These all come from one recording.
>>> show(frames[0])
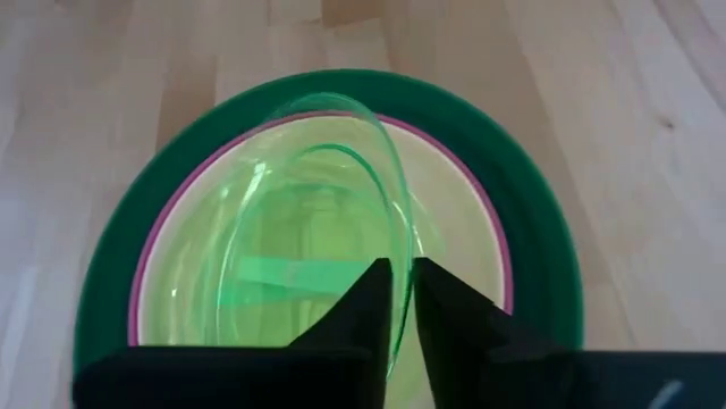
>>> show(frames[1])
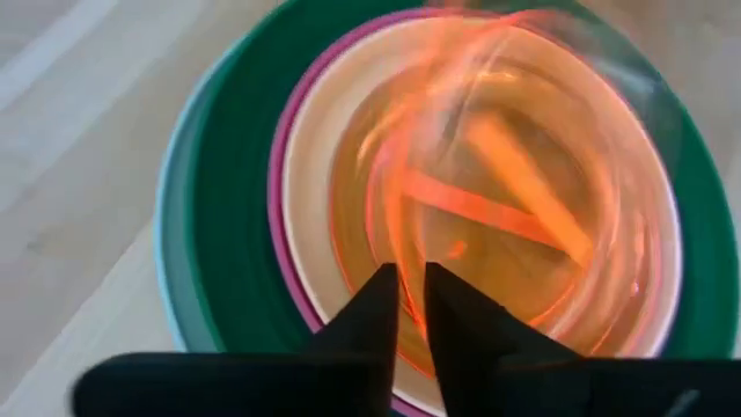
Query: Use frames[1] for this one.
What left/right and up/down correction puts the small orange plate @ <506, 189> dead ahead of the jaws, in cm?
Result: right by 5.2 and up by 0.6
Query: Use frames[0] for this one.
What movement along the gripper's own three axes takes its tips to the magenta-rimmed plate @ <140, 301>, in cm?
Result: left by 12.7, down by 5.4 and forward by 6.4
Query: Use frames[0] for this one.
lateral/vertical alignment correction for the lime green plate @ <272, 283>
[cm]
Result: left by 6.0 and down by 4.8
